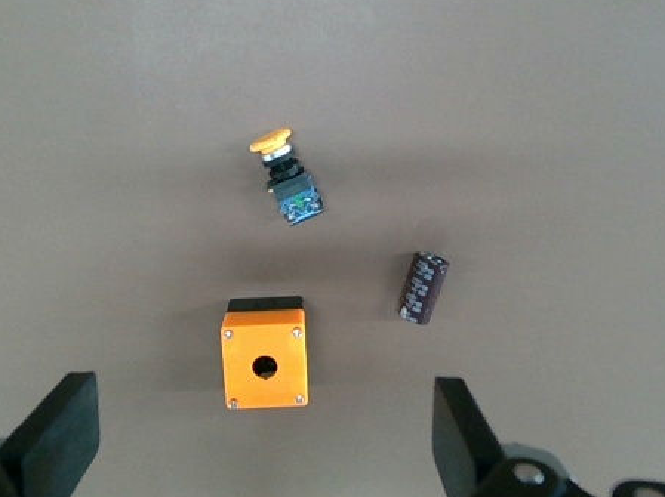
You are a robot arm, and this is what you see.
In the photo, the orange cube located at 261,354 is found to the left of the gripper.
The camera is separated from the orange cube located at 261,354 by 492 millimeters.
